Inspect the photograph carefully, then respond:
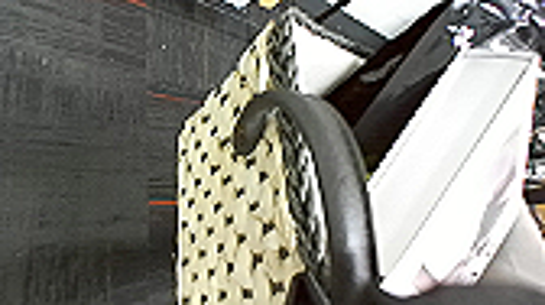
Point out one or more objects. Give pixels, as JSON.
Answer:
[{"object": "basket", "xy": [235, 219]}, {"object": "white box", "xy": [455, 163]}]

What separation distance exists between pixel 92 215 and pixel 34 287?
14.8 cm

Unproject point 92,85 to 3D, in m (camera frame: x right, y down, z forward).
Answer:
(-0.390, -0.165, 0.641)

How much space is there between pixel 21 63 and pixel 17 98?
0.07 metres

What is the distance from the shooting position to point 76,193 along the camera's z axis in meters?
0.58

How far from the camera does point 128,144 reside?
66.6 cm

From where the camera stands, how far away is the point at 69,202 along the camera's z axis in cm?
56.9

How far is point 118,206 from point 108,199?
0.02 meters

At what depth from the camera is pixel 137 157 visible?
674mm

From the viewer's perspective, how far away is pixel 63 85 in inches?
23.78

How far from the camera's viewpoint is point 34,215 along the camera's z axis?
53.1cm

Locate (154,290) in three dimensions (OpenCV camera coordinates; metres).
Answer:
(-0.252, 0.286, 0.637)

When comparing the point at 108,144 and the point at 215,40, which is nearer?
the point at 108,144

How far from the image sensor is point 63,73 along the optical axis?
0.61 metres

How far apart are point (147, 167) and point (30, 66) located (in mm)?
298

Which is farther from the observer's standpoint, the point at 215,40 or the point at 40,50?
the point at 215,40

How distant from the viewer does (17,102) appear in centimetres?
54.9

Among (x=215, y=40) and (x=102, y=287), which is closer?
(x=102, y=287)
